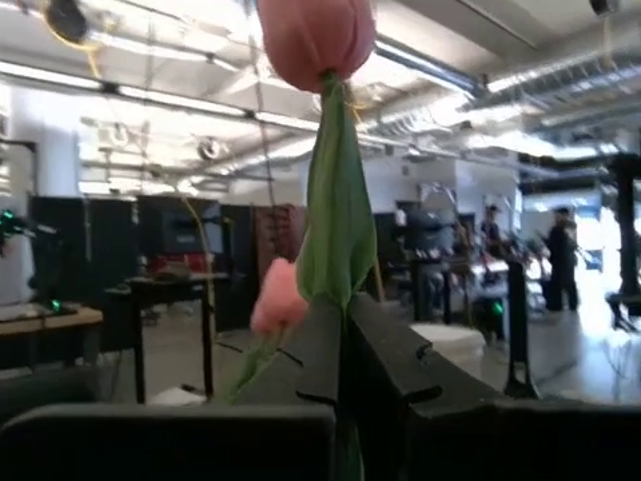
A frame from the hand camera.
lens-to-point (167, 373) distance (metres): 3.53
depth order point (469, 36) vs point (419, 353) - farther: point (469, 36)
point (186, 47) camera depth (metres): 3.78
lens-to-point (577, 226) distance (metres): 4.64
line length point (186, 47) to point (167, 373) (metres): 2.82
